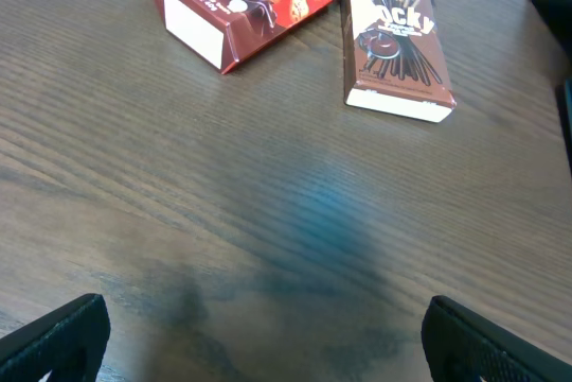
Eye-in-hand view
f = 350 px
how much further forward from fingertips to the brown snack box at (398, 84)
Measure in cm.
17.6

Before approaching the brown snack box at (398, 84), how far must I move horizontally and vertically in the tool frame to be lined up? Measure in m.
right by 0.094; up by 0.034

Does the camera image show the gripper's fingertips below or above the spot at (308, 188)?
below

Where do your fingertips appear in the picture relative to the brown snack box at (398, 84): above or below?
below

